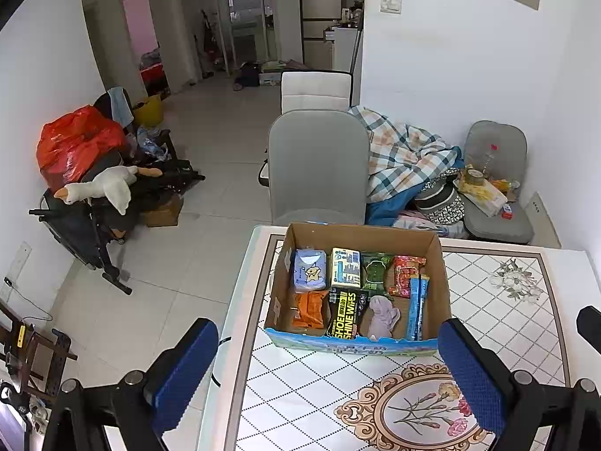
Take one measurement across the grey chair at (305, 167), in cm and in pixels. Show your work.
Real span ≈ 38.4 cm
Edges: (264, 167), (368, 167)
Span in the image = 368 - 264 = 104 px
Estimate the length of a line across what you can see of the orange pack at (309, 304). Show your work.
Real span ≈ 7.0 cm
Edges: (308, 327), (310, 291)
Span in the image = √((310 - 308)² + (327 - 291)²) = 36 px
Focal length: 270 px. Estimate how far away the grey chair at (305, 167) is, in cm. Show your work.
Depth = focal length × real span / span in the image = 270 × 38.4 / 104 = 99.7 cm
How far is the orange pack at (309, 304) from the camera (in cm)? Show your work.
Depth = focal length × real span / span in the image = 270 × 7.0 / 36 = 52.5 cm
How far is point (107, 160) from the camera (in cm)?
117.6
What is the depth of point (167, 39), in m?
2.71
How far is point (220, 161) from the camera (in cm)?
204.9
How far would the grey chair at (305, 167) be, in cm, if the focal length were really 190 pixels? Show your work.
Depth = focal length × real span / span in the image = 190 × 38.4 / 104 = 70.2 cm
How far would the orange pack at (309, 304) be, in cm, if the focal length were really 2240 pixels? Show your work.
Depth = focal length × real span / span in the image = 2240 × 7.0 / 36 = 435.6 cm
